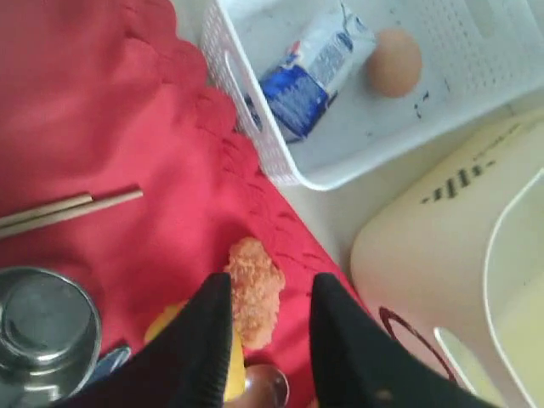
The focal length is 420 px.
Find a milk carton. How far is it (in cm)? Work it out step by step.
Position in the image: (311, 69)
Endpoints: (290, 50), (337, 93)
Size in pixels = sqrt((337 - 290)^2 + (93 - 50)^2) = 64 px
Physical size ≈ 4.3 cm
Distance = focal length * physical size / size in pixels = 420 * 4.3 / 64 = 28.2 cm
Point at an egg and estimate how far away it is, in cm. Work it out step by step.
Position in the image: (394, 62)
Endpoints: (394, 28), (394, 97)
Size in pixels = 97 - 28 = 69 px
Physical size ≈ 5.4 cm
Distance = focal length * physical size / size in pixels = 420 * 5.4 / 69 = 32.9 cm
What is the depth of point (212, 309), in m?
0.093
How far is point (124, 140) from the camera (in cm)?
27.8
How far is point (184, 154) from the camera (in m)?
0.290
